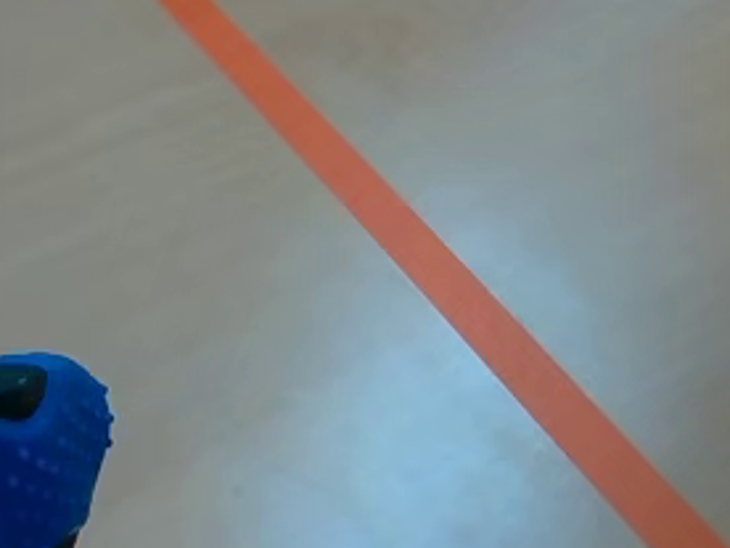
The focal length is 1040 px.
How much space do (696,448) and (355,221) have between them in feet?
0.46

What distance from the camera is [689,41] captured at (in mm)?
423

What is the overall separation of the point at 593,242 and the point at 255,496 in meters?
0.15

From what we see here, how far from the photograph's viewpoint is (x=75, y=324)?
348 mm

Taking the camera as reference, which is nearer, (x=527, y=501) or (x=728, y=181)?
(x=527, y=501)

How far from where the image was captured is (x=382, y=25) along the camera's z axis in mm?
435

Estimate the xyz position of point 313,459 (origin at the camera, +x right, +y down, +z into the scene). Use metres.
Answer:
(-0.015, 0.056, 0.314)

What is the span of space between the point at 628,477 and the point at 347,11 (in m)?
0.23

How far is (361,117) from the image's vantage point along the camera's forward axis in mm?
403

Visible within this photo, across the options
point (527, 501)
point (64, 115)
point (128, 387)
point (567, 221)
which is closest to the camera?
point (527, 501)

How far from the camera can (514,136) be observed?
1.294 ft

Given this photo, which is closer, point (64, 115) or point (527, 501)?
point (527, 501)

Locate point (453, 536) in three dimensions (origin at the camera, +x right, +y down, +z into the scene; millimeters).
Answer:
(26, 76, 296)

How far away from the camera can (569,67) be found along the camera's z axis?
0.42 metres

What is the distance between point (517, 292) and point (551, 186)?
0.166 feet

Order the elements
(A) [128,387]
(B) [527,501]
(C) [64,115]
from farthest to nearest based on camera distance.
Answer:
(C) [64,115]
(A) [128,387]
(B) [527,501]

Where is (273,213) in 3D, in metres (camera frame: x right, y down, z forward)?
(-0.032, -0.021, 0.375)

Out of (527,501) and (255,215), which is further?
(255,215)

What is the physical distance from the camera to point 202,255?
36.4 cm

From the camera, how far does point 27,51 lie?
43.3 centimetres

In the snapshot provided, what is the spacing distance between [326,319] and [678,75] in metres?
0.18

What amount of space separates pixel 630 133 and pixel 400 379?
13.9 cm

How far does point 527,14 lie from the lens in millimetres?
436
